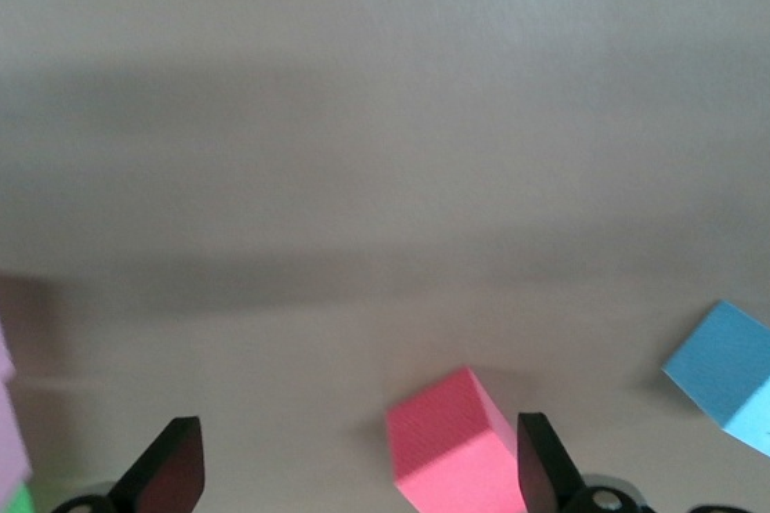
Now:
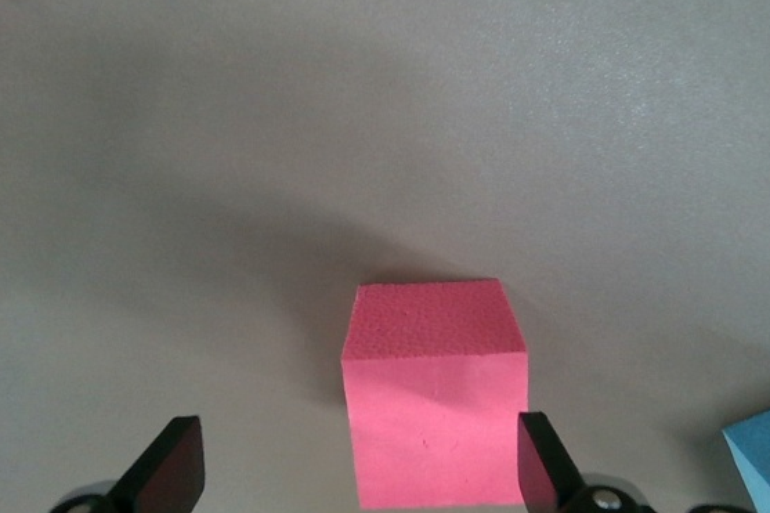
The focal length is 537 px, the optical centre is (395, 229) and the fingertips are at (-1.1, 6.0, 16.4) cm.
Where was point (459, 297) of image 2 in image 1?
[446, 396]
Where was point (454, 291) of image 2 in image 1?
[441, 391]
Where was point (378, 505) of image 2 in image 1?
out of view
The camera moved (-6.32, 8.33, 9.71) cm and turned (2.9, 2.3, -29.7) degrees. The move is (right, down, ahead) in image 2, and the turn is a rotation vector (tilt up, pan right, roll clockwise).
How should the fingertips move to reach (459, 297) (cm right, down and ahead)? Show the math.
Match in image 1: (446, 396)
Lens distortion: small
With the camera's turn undone = (446, 396) rotated by (-2.9, -2.3, 29.7) degrees = (328, 423)
Shift in x = 328 - 459 = -131 px
Pixels from centre = 328 - 395 = -67 px
Depth = (focal length · move right - pixels from centre · move ahead) / shift = (537 · (-6.32) - (-67) · 9.71) / (-131) = (-3393.84 - (-650.57)) / (-131) = -2743.27 / (-131) = 20.9 cm
Right of the camera = (x - centre x) · depth / focal length = (459 - 395) · 20.9 / 537 = 2.5 cm
Down from the camera = (y - centre y) · depth / focal length = (297 - 229) · 20.9 / 537 = 2.6 cm
From the fingertips = (right, down, depth) - fingertips = (2.5, 2.6, 20.9) - (-1.1, 6.0, 16.4) = (3.6, -3.4, 4.5) cm
Between the fingers? no
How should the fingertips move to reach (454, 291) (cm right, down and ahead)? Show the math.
Match in image 1: (441, 391)
Lens distortion: small
With the camera's turn undone = (441, 391) rotated by (-2.9, -2.3, 29.7) degrees = (326, 416)
Shift in x = 326 - 454 = -128 px
Pixels from centre = 326 - 395 = -69 px
Depth = (focal length · move right - pixels from centre · move ahead) / shift = (537 · (-6.32) - (-69) · 9.71) / (-128) = (-3393.84 - (-669.99)) / (-128) = -2723.85 / (-128) = 21.3 cm
Right of the camera = (x - centre x) · depth / focal length = (454 - 395) · 21.3 / 537 = 2.3 cm
Down from the camera = (y - centre y) · depth / focal length = (291 - 229) · 21.3 / 537 = 2.5 cm
From the fingertips = (right, down, depth) - fingertips = (2.3, 2.5, 21.3) - (-1.1, 6.0, 16.4) = (3.4, -3.5, 4.9) cm
Between the fingers? no
